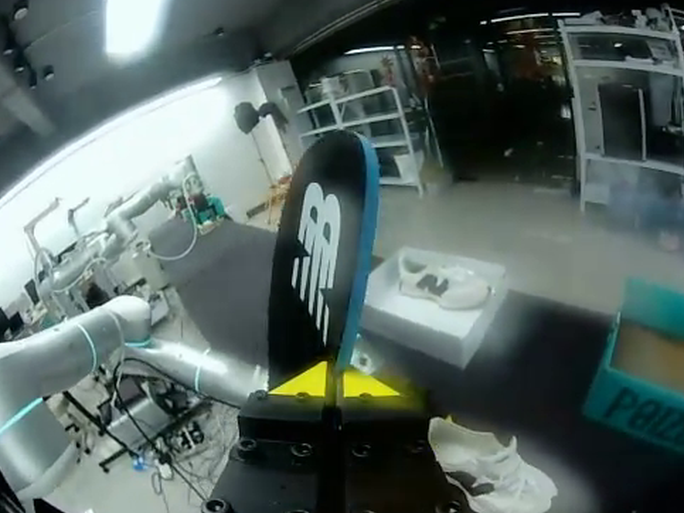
Question: If you measured straight from the spot at pixel (142, 295) to the spot at pixel (179, 36) with a ruler, what would you get (centimetres)?
Answer: 368

Question: What distance separates the spot at pixel (116, 141) from the camera (centimetres)?
Answer: 304

Question: I want to know how far the spot at pixel (179, 36) is from the camera. Answer in centimetres.
Answer: 286

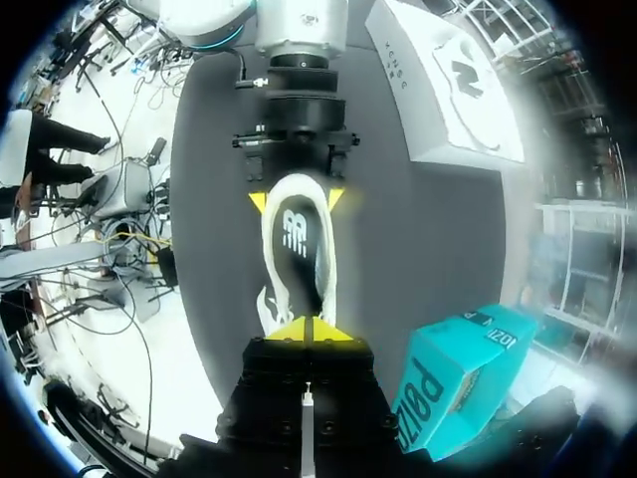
Question: If you measured straight from the spot at pixel (418, 237) to the spot at pixel (277, 401) with a ruler, what would you get (centimetres)?
Answer: 34

Question: What distance separates the spot at pixel (257, 227) from the camera (centimetres)?
Answer: 30

Question: I want to know how far the spot at pixel (185, 397) is from the camera. Answer in centimetres.
Answer: 108

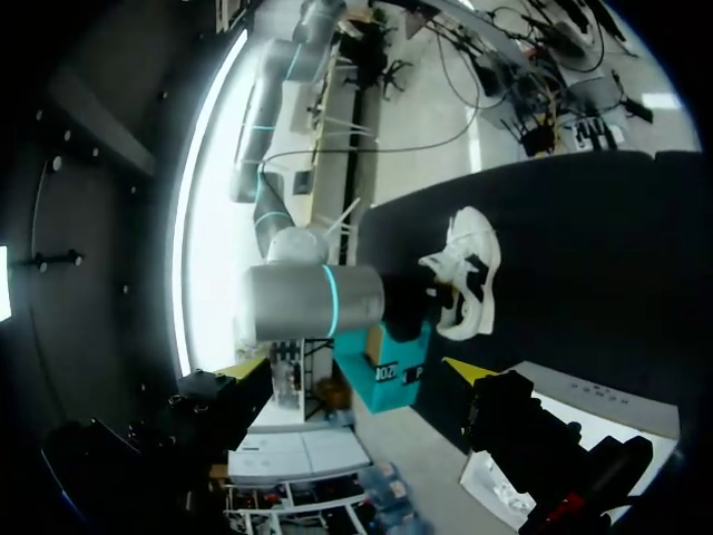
Question: If you measured straight from the spot at pixel (175, 231) to the spot at pixel (416, 346) with a ruler, what would you get (centimetres)?
Answer: 301

Question: What distance separates the spot at pixel (525, 167) from the camera (centimetres)?
Answer: 35

Question: I want to know how far the spot at pixel (377, 109) is from the camera. Answer in centimetres.
Answer: 282

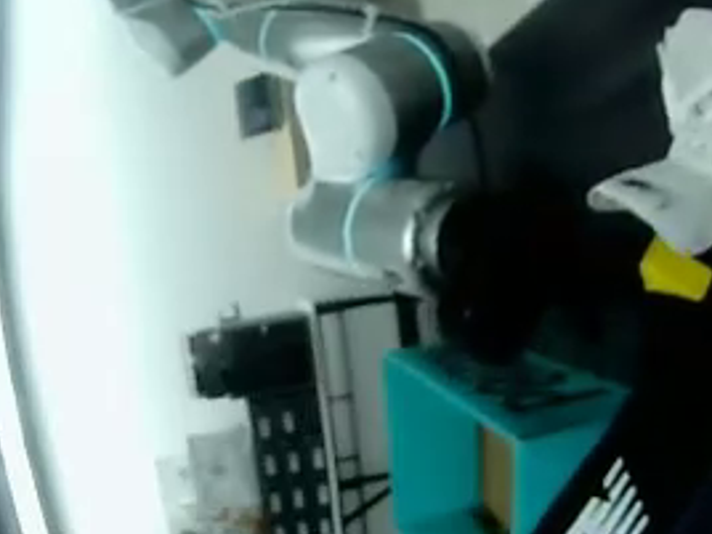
Question: If you measured straight from the spot at pixel (405, 320) to the spot at pixel (612, 9) with a ruler, what would you get (centimetres)?
Answer: 301

Question: What distance separates the spot at pixel (612, 9) from the camera (centimetres)?
Answer: 43

Question: I want to know how far the spot at pixel (293, 126) is from the camera. Answer in centimetres.
Answer: 269

